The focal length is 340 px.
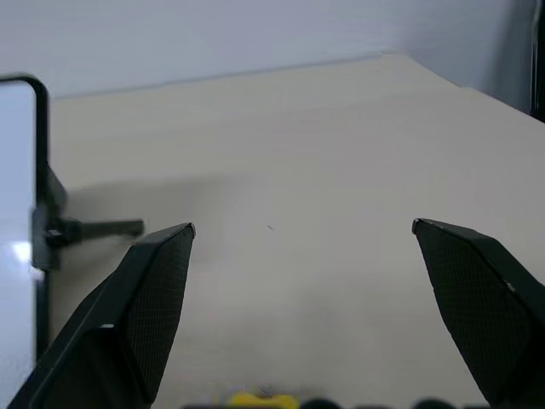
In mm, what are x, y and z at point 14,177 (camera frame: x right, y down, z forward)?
(-131, -14, 172)

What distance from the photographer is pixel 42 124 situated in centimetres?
18.8

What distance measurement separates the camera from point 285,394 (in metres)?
0.164

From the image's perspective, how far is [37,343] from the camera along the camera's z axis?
155 millimetres

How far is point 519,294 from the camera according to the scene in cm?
6.3

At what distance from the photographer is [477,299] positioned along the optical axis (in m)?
0.074

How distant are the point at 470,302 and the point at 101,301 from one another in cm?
7.9

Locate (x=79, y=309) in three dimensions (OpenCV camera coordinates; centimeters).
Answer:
(-3.5, 2.0, 6.2)

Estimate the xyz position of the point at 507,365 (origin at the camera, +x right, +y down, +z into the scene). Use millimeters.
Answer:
(47, 32, 65)

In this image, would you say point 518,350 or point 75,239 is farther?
point 75,239

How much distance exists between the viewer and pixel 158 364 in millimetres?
74

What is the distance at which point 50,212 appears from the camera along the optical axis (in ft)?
0.576

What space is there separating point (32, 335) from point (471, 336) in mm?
178

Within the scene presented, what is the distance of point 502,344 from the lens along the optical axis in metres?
0.066

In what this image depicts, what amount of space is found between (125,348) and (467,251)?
7.4 cm

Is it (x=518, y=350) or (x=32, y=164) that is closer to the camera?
(x=518, y=350)

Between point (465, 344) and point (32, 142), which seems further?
point (32, 142)

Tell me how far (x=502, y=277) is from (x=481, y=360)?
20 mm

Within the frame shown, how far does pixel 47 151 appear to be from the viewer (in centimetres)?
18.5

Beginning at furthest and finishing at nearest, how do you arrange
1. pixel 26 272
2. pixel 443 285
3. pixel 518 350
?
pixel 26 272 > pixel 443 285 > pixel 518 350

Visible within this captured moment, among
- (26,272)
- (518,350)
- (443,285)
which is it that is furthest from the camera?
(26,272)
